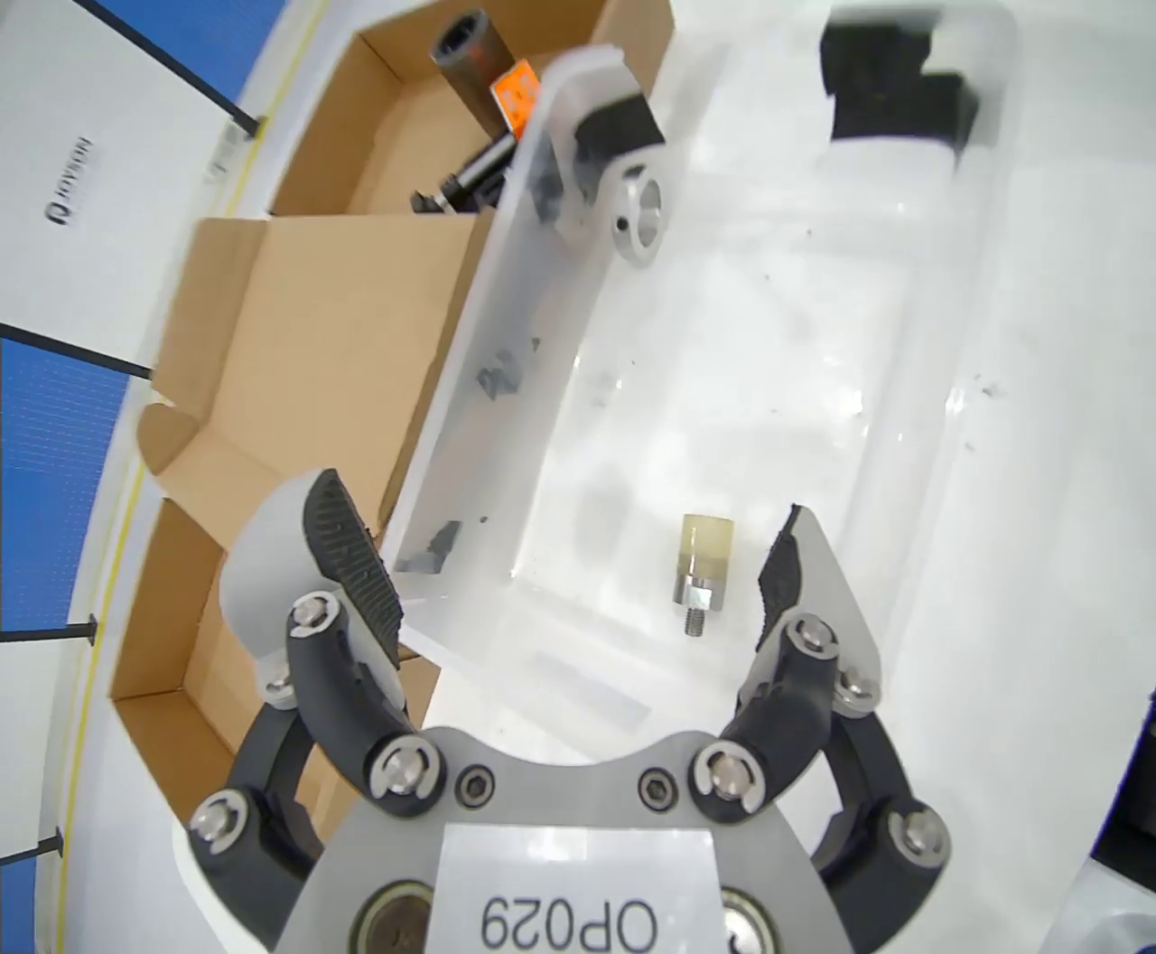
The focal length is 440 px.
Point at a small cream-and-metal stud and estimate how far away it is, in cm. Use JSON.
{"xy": [702, 568], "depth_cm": 21.3}
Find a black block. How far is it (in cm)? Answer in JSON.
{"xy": [889, 88], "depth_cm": 16.1}
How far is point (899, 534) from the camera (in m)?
0.194
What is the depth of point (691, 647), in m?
0.226
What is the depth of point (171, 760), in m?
0.346
